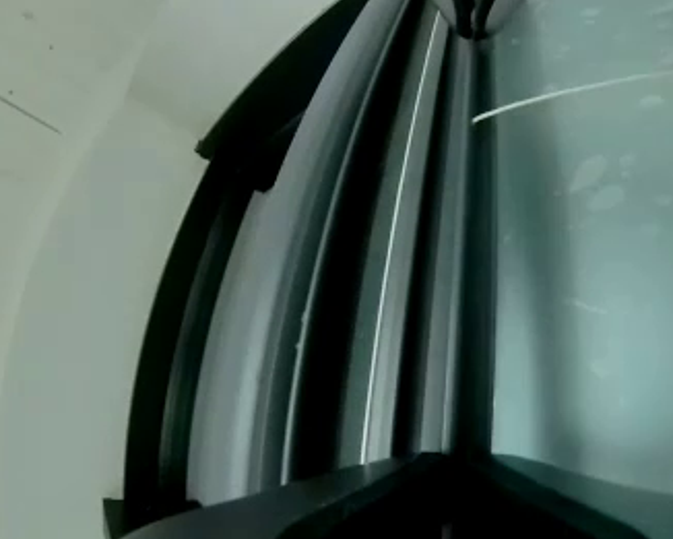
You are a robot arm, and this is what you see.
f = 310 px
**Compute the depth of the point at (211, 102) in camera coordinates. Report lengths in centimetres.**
It's roughly 76.9 centimetres from the lens.

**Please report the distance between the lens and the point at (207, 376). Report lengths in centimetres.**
67.2 centimetres.

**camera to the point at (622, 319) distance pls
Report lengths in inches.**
About 4.2 inches.

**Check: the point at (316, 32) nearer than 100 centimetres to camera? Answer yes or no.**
Yes

